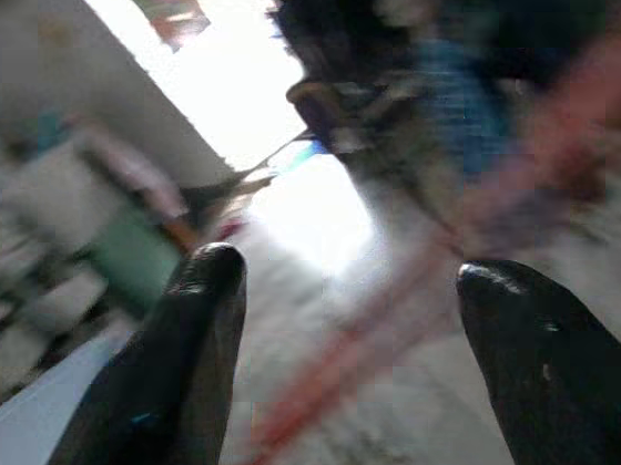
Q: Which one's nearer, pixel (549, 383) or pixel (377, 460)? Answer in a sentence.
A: That would be pixel (549, 383).
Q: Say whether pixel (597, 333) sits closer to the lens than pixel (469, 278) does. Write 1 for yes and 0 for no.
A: 1
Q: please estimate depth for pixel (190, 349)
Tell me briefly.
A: Roughly 6.4 cm from the viewpoint.
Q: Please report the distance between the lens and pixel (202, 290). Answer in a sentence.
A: It's 7.9 cm away.
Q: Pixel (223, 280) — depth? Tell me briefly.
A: Somewhere near 8.5 cm.
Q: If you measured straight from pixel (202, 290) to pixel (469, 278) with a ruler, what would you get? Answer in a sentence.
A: They're about 5.4 cm apart.
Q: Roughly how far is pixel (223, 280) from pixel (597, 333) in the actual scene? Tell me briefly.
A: About 6.4 cm, straight-line.
